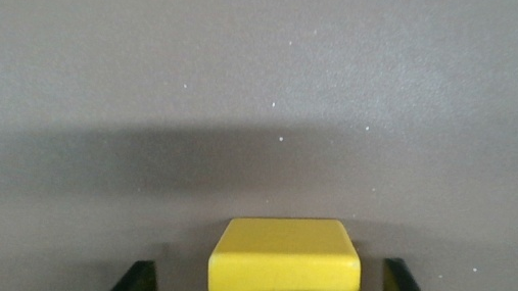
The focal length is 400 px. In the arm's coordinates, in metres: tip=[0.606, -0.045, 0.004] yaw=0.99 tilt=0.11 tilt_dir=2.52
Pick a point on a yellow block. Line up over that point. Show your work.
Yellow block: at (284, 276)
Spot straight below the gripper: (270, 273)
Error right in the image ≈ 0.006 m
Error up in the image ≈ 0.011 m
Image right, in the arm's axes = (cos(yaw), sin(yaw)) = (cos(0.99), sin(0.99)) = (0.549, 0.836)
Image up, in the arm's axes = (-sin(yaw), cos(yaw)) = (-0.836, 0.549)
Move = error right × image right + error up × image up = 0.006 × (0.549, 0.836) + 0.011 × (-0.836, 0.549) = (-0.006, 0.011) m
New position = tip + move = (0.606, -0.045) + (-0.006, 0.011) = (0.600, -0.034) m
Length of the move = √((-0.006)² + 0.011²) = 0.013 m
Lined up before the move (within 0.02 m)? 0.013 < 0.02, so yes
